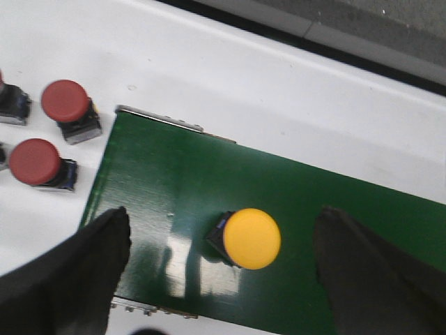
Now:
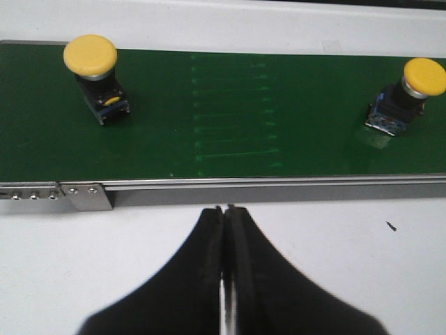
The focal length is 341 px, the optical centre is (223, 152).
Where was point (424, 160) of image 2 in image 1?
out of view
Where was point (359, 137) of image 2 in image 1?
out of view
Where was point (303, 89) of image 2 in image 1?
[427, 249]
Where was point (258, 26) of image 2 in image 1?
[382, 115]
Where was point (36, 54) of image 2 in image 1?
[157, 135]
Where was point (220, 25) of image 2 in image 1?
[342, 104]
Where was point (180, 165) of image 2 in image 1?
[280, 316]
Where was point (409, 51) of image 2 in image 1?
out of view
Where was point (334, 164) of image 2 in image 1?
out of view
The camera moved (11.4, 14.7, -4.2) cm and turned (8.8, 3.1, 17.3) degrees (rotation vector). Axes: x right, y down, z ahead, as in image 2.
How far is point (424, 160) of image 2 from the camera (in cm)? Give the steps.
In image 1: out of view, so can't triangulate
Depth: about 33.8 cm
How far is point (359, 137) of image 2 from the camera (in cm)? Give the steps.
In image 1: out of view, so can't triangulate
Depth: about 34.1 cm
